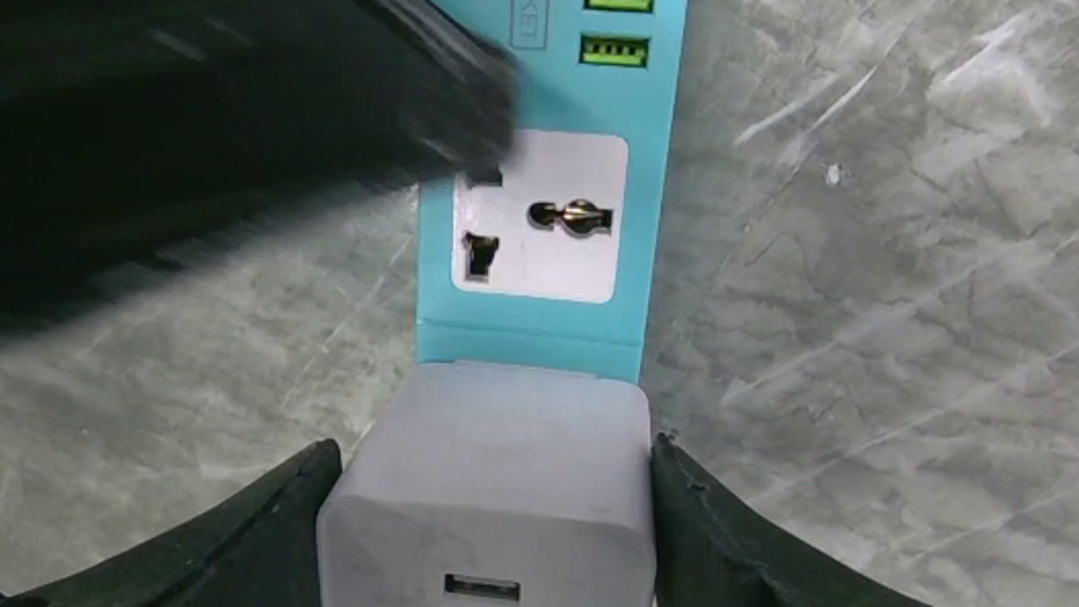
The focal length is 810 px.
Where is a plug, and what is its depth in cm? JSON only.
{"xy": [489, 525], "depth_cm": 12.4}
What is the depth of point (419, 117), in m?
0.106
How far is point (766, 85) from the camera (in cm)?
17.3
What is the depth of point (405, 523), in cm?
12.5
